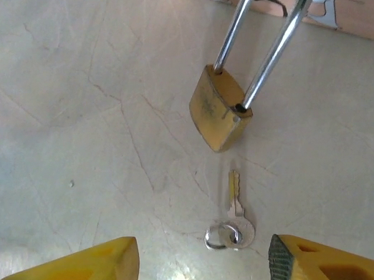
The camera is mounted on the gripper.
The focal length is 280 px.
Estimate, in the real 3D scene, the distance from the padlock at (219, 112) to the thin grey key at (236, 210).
around 0.04 metres

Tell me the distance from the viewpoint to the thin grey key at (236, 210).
around 0.12 metres

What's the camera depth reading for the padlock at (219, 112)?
around 0.11 metres

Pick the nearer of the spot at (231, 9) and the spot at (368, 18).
the spot at (368, 18)

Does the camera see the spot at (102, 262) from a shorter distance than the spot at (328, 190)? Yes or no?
yes

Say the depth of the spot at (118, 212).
around 0.16 metres

